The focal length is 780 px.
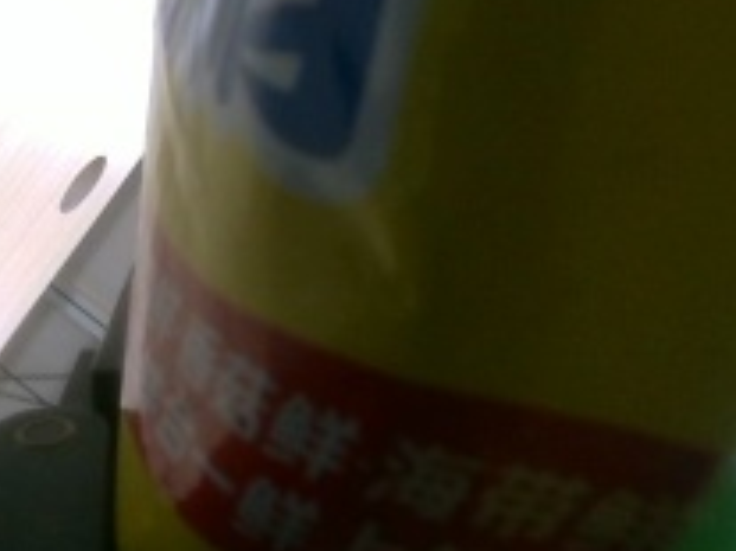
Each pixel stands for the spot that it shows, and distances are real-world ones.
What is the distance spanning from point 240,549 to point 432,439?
0.02 meters

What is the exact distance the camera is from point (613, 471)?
0.189 ft

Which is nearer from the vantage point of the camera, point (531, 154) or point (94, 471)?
point (531, 154)

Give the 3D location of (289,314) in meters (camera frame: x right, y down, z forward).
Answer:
(-0.006, 0.003, 0.054)

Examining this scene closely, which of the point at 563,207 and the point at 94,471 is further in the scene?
the point at 94,471

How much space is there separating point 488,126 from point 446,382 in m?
0.02

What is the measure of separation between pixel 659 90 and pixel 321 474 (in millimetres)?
34

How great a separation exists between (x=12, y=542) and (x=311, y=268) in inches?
1.49

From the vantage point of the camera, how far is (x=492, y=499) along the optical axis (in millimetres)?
57

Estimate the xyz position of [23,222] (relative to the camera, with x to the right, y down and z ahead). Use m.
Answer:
(-0.195, -0.030, 0.412)

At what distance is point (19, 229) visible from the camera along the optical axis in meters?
0.41

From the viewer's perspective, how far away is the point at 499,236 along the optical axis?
0.166ft

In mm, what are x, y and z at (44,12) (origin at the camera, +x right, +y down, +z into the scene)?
(-136, -111, 306)

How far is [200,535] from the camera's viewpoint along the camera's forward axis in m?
0.06

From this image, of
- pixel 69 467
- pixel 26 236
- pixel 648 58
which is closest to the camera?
pixel 648 58

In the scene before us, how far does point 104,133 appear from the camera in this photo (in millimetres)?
439

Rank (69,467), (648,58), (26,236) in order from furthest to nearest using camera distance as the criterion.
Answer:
1. (26,236)
2. (69,467)
3. (648,58)

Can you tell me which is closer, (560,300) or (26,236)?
(560,300)

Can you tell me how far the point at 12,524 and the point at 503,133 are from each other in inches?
2.11

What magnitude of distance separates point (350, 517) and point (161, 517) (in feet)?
0.06

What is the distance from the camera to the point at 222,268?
0.06m

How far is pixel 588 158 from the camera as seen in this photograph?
0.05 metres

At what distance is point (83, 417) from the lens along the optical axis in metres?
0.08
